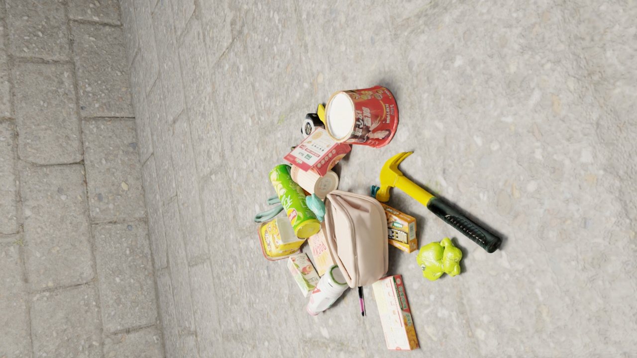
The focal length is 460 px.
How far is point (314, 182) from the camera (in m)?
1.14
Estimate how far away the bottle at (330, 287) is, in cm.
118.2
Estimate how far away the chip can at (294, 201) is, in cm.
122.7
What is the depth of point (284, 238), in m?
1.22
